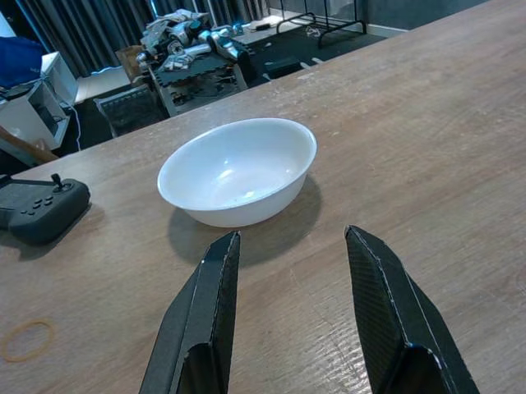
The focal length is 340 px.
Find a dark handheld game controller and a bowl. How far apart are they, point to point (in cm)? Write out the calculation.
Dark handheld game controller: pixel (39, 209), depth ≈ 35.4 cm
Bowl: pixel (233, 176), depth ≈ 36.5 cm
Offset across the image ≈ 20.8 cm
Depth offset = 36.5 - 35.4 = 1.1 cm
Straight-line distance = √(offset across the image² + depth offset²) = √(20.8² + 1.1²) = 20.8 cm
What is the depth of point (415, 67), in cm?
51.3
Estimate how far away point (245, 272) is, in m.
0.266
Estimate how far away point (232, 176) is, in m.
0.366
